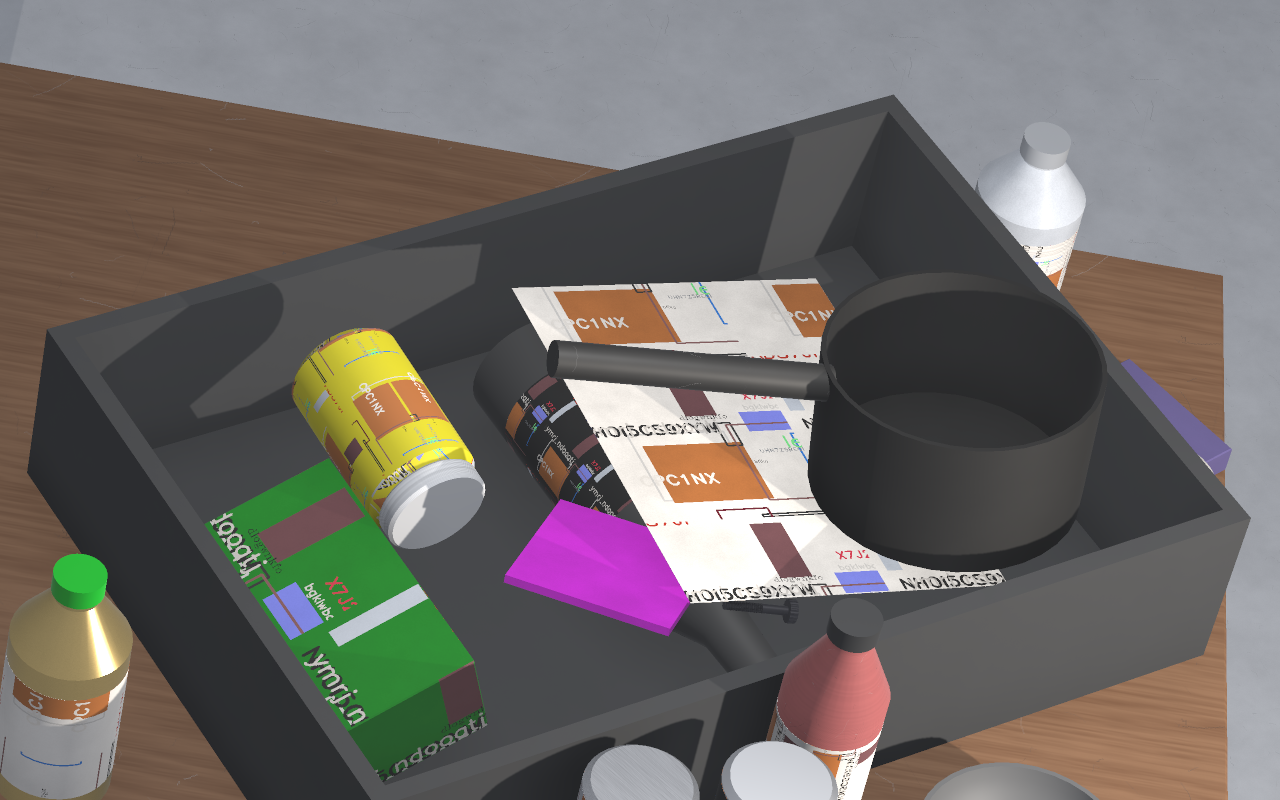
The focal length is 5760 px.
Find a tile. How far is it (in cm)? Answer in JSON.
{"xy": [601, 568], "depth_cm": 334.1}
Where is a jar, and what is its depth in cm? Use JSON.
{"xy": [388, 437], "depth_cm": 332.4}
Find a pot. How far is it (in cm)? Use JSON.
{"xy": [921, 413], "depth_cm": 349.1}
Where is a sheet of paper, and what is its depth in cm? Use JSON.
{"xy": [722, 446], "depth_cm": 344.4}
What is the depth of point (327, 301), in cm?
346.5
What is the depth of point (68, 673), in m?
3.18
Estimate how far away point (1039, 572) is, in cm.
336.0
